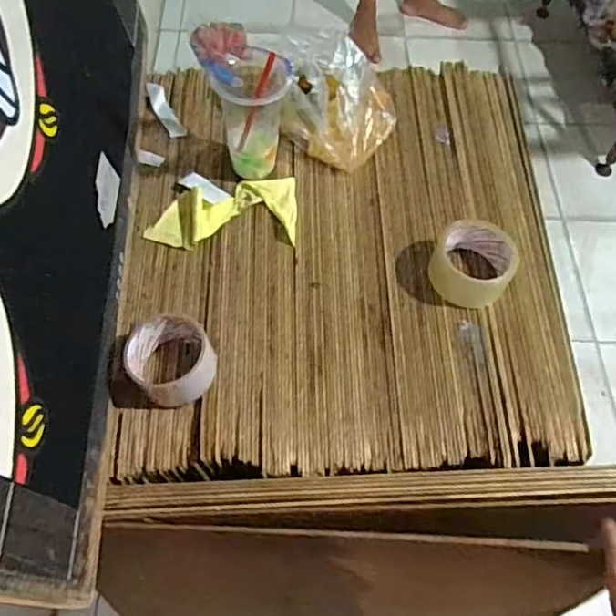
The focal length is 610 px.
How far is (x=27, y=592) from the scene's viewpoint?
45.0cm

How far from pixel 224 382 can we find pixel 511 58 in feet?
6.756

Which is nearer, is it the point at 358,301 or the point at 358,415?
the point at 358,415

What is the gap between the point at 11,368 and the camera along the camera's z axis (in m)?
0.456

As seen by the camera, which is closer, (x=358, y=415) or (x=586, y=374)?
(x=358, y=415)

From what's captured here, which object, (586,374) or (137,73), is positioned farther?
(586,374)

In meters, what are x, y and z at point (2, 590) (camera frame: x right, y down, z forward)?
(-0.214, 0.198, 0.424)

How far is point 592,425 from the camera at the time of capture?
1485 millimetres

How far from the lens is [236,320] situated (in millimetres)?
687

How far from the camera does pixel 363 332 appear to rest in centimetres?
68.4

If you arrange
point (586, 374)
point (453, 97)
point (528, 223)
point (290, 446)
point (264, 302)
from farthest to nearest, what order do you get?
point (586, 374) > point (453, 97) > point (528, 223) > point (264, 302) > point (290, 446)

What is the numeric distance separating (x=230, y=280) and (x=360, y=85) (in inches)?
12.59

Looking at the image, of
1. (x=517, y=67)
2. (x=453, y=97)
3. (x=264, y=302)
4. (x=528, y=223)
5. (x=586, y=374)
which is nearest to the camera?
(x=264, y=302)

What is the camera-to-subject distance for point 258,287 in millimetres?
712

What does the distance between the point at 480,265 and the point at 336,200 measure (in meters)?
0.198

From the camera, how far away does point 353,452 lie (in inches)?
24.49

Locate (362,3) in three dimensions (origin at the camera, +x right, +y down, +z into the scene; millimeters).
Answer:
(185, -1042, 2070)

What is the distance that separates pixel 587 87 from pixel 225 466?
2019 mm

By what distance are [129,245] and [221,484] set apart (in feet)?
1.004

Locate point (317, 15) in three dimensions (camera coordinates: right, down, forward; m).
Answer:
(0.035, -1.060, 2.192)

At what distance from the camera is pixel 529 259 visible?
741mm

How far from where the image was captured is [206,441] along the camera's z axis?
0.616 m

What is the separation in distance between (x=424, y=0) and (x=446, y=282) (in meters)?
1.945
